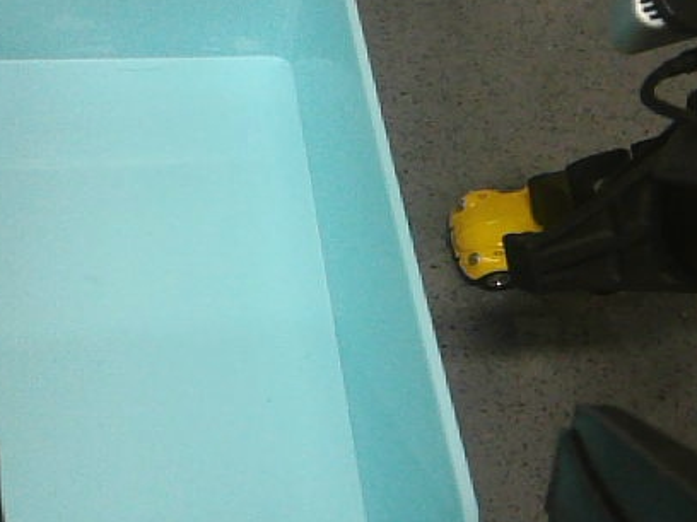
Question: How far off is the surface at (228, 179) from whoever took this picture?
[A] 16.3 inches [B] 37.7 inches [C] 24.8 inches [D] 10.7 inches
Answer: A

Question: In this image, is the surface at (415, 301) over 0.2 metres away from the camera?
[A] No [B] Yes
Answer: B

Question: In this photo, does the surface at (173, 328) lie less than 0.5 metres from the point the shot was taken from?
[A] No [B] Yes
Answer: B

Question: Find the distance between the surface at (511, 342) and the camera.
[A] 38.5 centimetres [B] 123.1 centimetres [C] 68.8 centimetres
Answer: A

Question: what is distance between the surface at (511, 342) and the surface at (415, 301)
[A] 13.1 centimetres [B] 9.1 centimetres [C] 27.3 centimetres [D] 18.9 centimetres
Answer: A

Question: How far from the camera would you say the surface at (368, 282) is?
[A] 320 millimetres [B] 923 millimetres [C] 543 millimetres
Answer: A

